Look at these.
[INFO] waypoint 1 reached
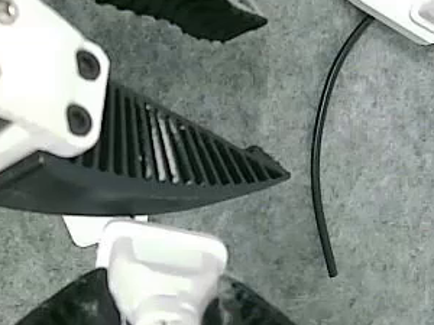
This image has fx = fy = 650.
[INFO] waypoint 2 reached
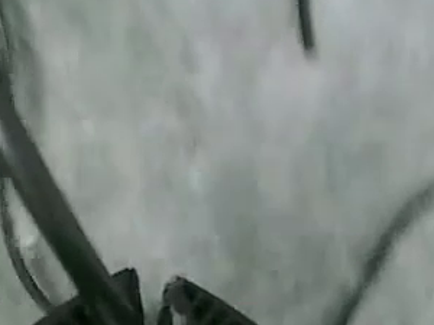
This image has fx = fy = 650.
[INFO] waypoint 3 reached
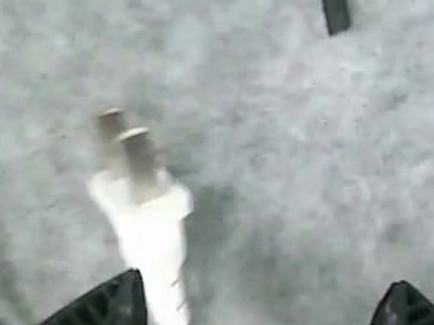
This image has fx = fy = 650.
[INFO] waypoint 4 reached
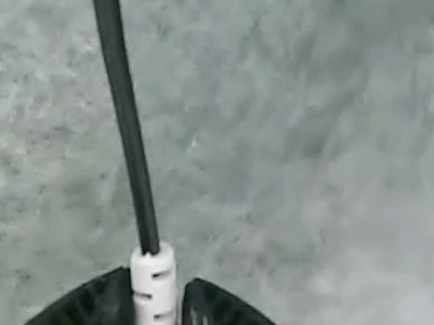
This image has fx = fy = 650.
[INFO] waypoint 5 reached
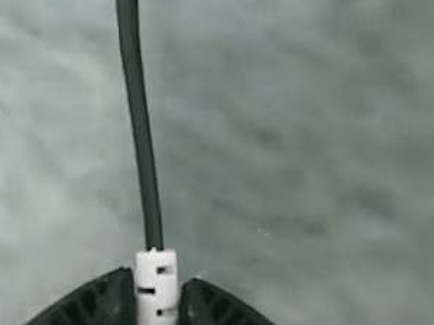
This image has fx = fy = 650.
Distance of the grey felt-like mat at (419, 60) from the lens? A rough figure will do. 13 cm
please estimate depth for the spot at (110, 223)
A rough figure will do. 14 cm
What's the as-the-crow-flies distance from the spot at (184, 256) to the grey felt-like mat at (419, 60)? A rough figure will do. 6 cm
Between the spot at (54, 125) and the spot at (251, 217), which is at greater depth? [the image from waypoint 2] the spot at (251, 217)
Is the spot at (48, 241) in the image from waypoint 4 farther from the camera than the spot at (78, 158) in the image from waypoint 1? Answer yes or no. yes
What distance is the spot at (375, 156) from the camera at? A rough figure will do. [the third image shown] 14 cm
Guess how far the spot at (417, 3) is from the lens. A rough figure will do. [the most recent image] 13 cm
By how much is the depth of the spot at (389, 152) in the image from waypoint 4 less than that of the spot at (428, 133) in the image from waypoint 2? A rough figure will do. 4 cm
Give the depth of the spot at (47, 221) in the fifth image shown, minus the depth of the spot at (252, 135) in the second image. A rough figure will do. -6 cm
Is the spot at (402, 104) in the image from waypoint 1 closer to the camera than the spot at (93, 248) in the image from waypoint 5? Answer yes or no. no
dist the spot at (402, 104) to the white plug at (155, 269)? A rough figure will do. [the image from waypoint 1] 19 cm
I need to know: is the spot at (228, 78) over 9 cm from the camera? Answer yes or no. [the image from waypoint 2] yes
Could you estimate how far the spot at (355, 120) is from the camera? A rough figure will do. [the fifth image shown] 14 cm
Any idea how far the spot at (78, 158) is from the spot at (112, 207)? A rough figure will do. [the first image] 2 cm
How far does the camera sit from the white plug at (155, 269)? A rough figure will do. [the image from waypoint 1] 11 cm
